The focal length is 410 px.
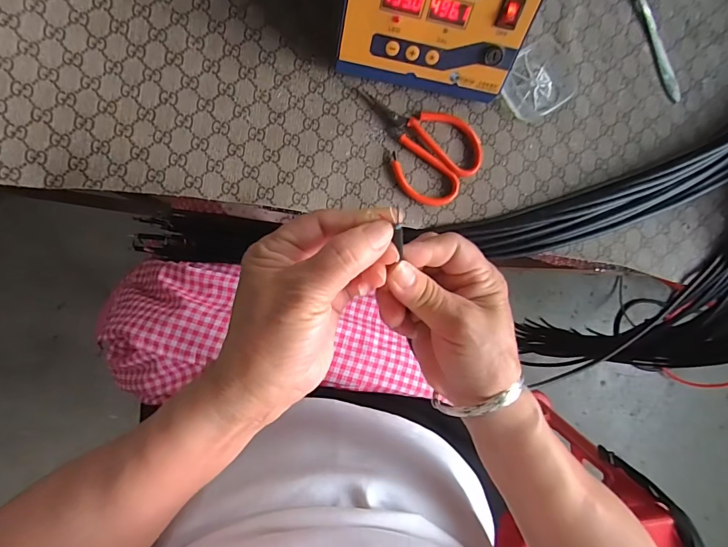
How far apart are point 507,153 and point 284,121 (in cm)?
19.4

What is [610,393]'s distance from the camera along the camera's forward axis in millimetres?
934

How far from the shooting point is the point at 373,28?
29.8cm

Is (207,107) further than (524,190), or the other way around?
(524,190)

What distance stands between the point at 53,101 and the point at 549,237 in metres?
0.403

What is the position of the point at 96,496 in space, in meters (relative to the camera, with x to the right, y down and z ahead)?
(-0.127, 0.106, 0.197)

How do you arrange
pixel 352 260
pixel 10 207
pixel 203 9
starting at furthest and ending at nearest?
pixel 10 207 → pixel 203 9 → pixel 352 260

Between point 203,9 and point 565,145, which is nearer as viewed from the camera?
point 203,9

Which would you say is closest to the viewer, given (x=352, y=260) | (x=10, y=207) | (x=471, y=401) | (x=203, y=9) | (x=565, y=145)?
(x=352, y=260)

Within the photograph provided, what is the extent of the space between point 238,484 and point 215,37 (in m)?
0.328

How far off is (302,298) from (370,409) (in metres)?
0.177

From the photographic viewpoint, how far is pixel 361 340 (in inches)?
14.70

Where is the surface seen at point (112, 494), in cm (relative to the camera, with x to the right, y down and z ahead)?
(-12.0, 10.5, 19.7)

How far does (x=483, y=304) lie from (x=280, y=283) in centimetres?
11.9

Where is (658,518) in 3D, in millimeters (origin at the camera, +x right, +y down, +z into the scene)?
(408, 338, 573)

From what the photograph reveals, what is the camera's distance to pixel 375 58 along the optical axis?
1.027 ft

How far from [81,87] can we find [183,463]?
0.282m

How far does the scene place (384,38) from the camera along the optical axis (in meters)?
0.304

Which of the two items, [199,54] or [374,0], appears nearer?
[374,0]

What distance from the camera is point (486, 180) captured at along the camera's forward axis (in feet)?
1.189

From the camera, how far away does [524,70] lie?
1.183 ft

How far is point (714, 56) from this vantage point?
376mm

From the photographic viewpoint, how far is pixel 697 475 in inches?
34.91
